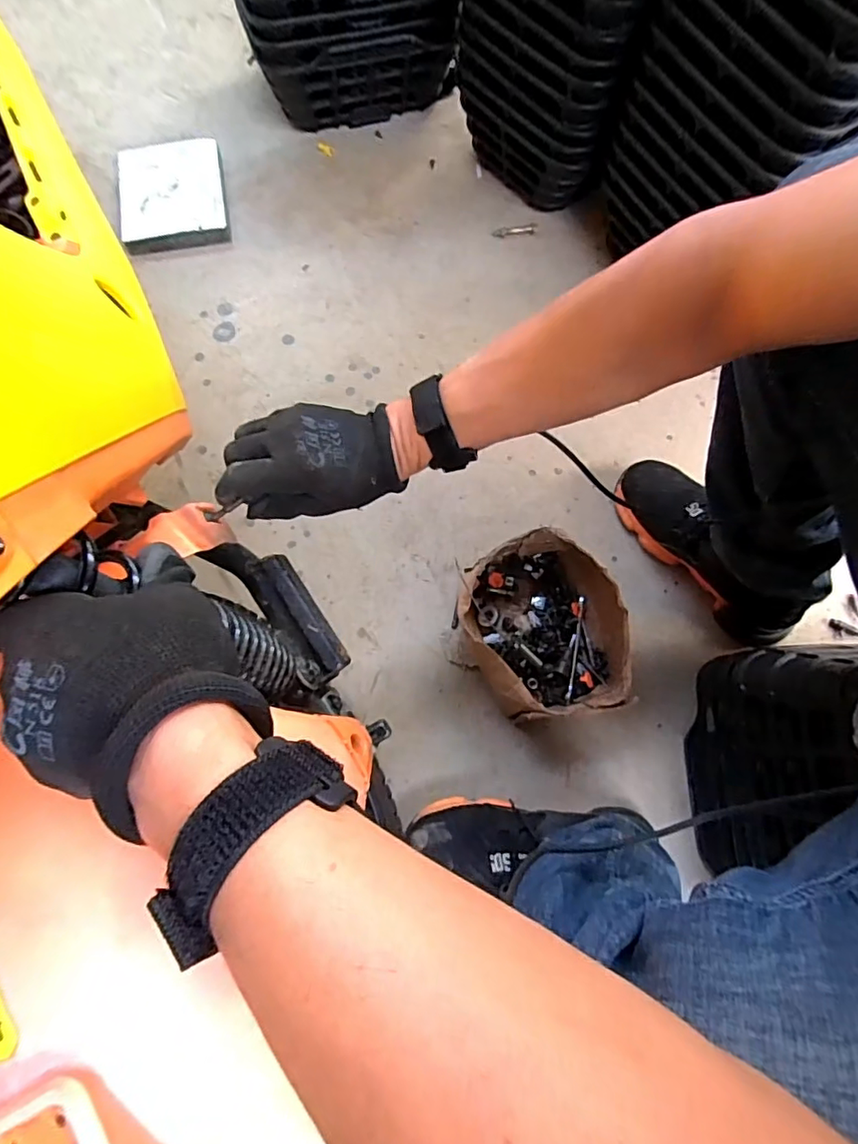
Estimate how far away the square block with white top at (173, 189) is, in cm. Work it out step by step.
Opposite edges: (118, 202), (225, 189)
Real span ≈ 16.9 cm
Apparent span = √((225 - 118)² + (202 - 189)²) = 108 px
Focal length ≈ 530 px
Depth = focal length · real span / apparent span = 530 · 16.9 / 108 = 82.9 cm
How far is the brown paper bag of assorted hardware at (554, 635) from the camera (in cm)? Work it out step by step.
Opposite edges: (545, 527), (545, 718)
Real span ≈ 22.2 cm
Apparent span = 718 - 527 = 191 px
Depth = focal length · real span / apparent span = 530 · 22.2 / 191 = 61.6 cm
